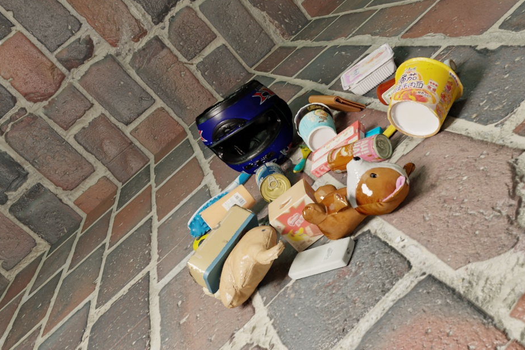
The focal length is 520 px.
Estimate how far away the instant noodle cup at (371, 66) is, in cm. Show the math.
Edge pixels: (343, 89), (393, 53)
Real size ≈ 17.9 cm
Apparent size = √((393 − 343)² + (89 − 53)²) = 62 px
Depth = focal length × real size / apparent size = 520 × 17.9 / 62 = 150.1 cm
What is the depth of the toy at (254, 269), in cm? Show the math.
Edge pixels: (274, 227), (221, 302)
Real size ≈ 16.8 cm
Apparent size = √((274 − 221)² + (302 − 227)²) = 92 px
Depth = focal length × real size / apparent size = 520 × 16.8 / 92 = 95.0 cm
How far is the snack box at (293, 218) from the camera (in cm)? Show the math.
Edge pixels: (281, 194), (317, 240)
Real size ≈ 11.5 cm
Apparent size = √((317 − 281)² + (240 − 194)²) = 58 px
Depth = focal length × real size / apparent size = 520 × 11.5 / 58 = 103.1 cm
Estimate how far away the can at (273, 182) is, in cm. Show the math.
Edge pixels: (261, 165), (280, 195)
Real size ≈ 8.9 cm
Apparent size = √((280 − 261)² + (195 − 165)²) = 36 px
Depth = focal length × real size / apparent size = 520 × 8.9 / 36 = 128.6 cm
